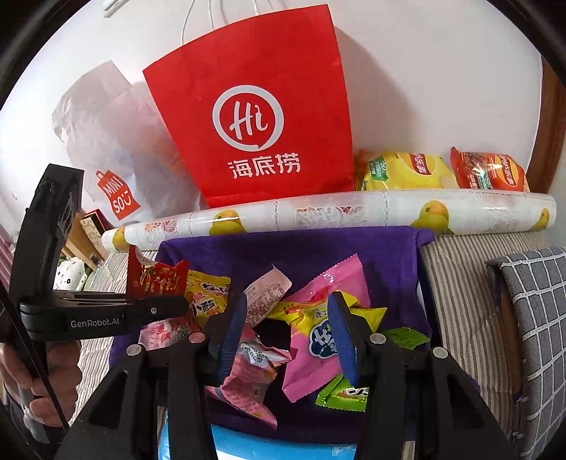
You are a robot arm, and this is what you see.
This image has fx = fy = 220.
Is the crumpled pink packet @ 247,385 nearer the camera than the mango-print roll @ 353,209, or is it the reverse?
It's the crumpled pink packet.
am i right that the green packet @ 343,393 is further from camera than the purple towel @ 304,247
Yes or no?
no
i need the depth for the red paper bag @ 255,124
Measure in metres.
That's 0.217 metres.
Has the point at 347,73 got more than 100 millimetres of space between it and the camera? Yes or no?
yes
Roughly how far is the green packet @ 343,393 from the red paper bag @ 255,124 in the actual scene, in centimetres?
About 26.9 centimetres apart.
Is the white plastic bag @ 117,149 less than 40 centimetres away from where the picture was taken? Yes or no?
yes
